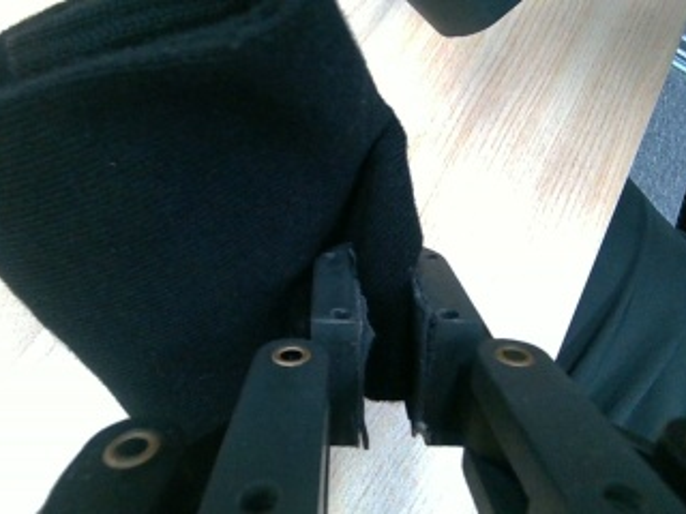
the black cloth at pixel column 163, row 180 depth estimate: 2.6 in
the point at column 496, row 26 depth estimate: 6.1 in
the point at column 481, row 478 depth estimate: 2.6 in
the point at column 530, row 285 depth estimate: 5.3 in
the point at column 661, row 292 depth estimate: 8.3 in
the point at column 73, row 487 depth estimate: 1.9 in
